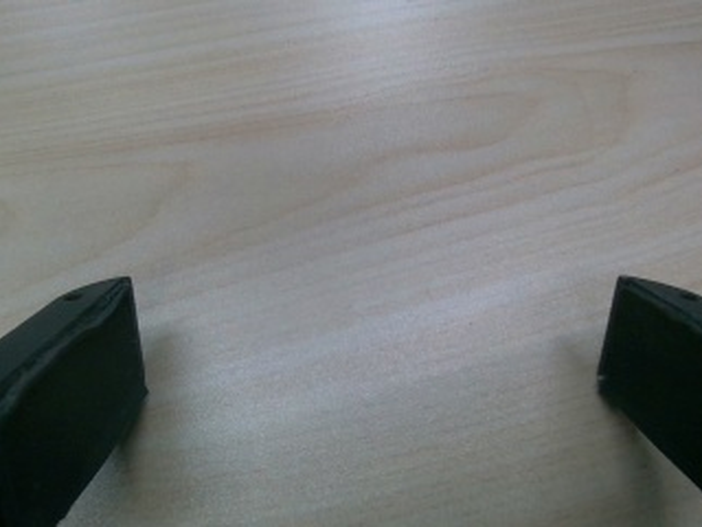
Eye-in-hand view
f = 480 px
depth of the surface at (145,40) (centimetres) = 14.2
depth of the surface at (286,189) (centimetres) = 12.0
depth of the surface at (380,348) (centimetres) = 10.3
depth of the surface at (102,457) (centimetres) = 7.1
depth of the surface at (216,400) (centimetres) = 9.6
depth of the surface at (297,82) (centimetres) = 13.7
